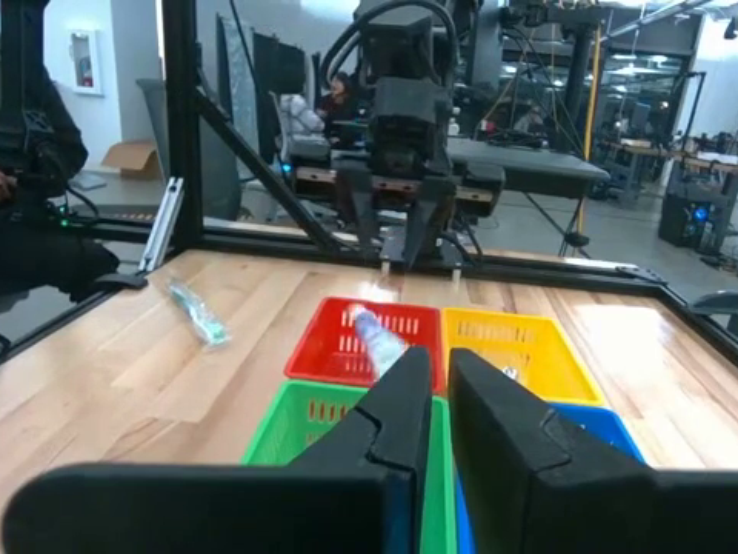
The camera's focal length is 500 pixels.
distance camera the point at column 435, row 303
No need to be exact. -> 64 cm
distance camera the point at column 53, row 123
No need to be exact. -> 79 cm
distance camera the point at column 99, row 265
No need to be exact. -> 78 cm
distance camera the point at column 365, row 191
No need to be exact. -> 40 cm
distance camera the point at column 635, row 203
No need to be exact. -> 487 cm
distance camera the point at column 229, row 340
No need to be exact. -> 51 cm
